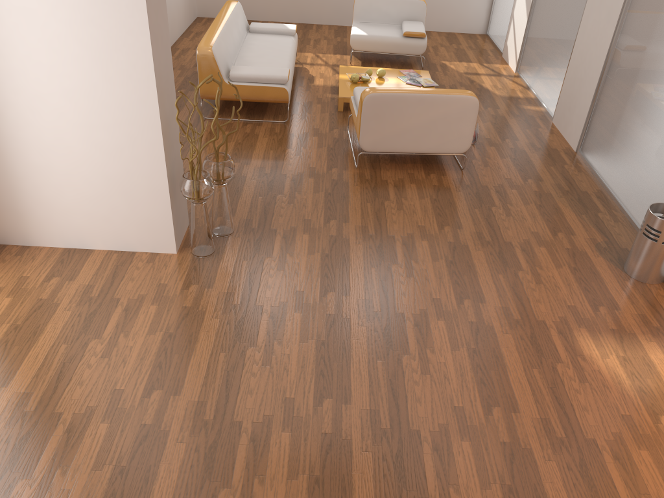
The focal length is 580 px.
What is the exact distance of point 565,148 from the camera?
527 cm

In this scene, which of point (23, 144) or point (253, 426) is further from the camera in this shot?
point (23, 144)

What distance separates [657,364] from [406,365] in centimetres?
133

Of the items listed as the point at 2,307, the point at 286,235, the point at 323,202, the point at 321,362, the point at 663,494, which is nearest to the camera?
the point at 663,494

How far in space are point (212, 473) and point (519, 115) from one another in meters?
4.84

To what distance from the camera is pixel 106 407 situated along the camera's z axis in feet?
8.56

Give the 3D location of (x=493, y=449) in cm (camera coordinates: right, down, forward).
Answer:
(71, 88, 253)

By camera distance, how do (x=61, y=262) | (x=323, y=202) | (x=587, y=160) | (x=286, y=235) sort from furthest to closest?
(x=587, y=160)
(x=323, y=202)
(x=286, y=235)
(x=61, y=262)

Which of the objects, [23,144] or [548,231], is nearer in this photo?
[23,144]

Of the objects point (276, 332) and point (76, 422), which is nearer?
point (76, 422)

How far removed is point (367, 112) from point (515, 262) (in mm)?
1601

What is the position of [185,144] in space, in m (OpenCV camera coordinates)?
(-1.25, -0.89, 4.91)

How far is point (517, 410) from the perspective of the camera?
272cm

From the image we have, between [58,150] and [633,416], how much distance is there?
129 inches

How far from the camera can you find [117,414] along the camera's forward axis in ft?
8.47

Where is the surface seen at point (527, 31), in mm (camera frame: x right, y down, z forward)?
(2293, -2551, 6744)

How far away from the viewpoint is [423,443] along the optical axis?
254cm

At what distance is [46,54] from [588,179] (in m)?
4.05

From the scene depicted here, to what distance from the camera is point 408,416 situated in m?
2.66

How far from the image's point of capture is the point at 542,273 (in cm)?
364

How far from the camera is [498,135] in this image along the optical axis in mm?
5424

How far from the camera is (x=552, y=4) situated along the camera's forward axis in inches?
236

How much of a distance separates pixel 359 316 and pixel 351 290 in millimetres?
237
